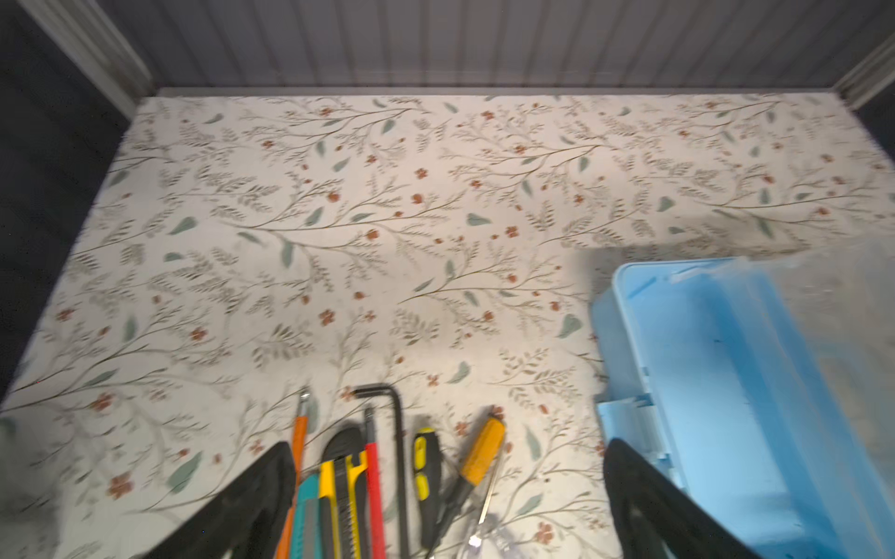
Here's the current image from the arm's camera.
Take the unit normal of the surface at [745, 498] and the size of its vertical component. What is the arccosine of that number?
2 deg
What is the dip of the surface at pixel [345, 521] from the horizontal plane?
13 deg
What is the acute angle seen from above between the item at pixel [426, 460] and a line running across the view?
89 deg
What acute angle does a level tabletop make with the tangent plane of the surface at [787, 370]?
87 deg
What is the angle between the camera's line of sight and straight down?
25 deg
